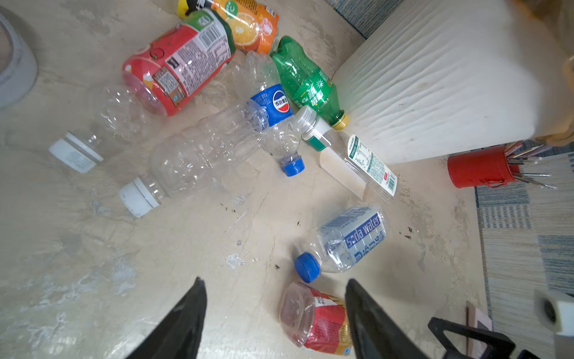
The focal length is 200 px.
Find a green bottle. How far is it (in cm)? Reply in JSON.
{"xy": [309, 89], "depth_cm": 29.7}
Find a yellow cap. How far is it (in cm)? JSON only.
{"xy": [345, 120], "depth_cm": 33.4}
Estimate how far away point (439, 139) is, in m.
0.277
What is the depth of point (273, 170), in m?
0.299
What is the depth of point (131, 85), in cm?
19.3
